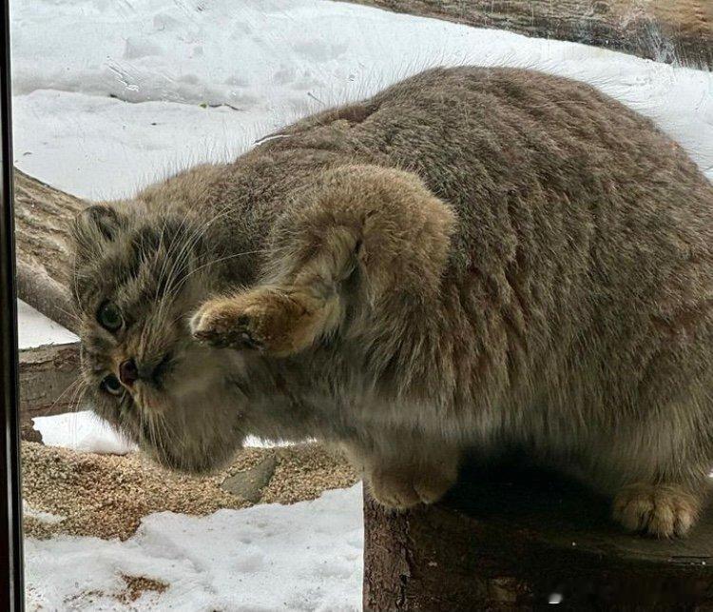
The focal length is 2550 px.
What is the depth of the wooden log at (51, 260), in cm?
170.1
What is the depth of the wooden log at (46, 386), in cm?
170.9
